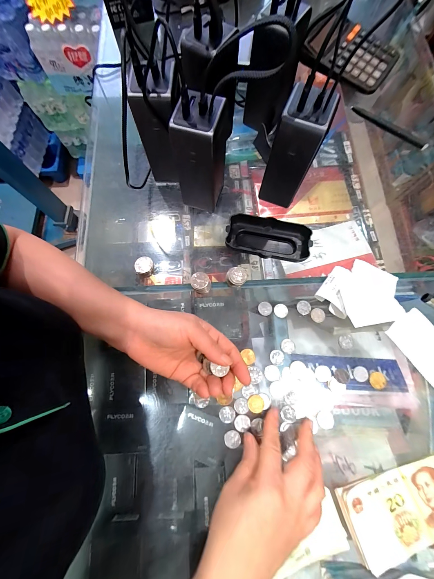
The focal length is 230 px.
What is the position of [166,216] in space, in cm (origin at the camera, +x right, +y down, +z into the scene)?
(-12.8, -18.1, 57.5)

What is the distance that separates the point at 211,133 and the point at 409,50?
190.0 centimetres

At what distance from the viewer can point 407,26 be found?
4.126 ft

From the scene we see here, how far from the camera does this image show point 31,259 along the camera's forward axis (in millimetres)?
265

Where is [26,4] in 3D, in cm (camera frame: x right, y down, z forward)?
(-68.6, -101.9, 82.4)

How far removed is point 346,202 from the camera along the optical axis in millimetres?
565

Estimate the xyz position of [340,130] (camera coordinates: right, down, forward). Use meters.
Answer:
(0.312, -0.406, 0.609)

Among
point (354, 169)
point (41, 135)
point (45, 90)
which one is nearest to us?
point (354, 169)

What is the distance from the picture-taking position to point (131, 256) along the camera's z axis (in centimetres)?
52.9

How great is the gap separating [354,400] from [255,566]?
0.308 metres

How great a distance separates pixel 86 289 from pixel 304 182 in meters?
0.552

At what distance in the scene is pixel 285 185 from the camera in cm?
30.8

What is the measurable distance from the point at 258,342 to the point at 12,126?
1.652m

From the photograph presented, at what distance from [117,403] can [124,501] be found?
5.57 inches

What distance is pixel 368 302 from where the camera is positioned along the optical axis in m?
0.311

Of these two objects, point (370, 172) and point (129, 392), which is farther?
point (370, 172)

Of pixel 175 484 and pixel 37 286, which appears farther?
pixel 175 484

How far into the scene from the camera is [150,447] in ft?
1.068

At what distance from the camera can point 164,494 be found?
328 mm

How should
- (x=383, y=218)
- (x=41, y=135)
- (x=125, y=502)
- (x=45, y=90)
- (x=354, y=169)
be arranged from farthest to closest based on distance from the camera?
(x=383, y=218), (x=41, y=135), (x=45, y=90), (x=354, y=169), (x=125, y=502)

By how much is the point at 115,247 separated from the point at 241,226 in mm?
337

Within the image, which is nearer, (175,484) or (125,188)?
(175,484)

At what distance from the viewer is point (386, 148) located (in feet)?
5.266
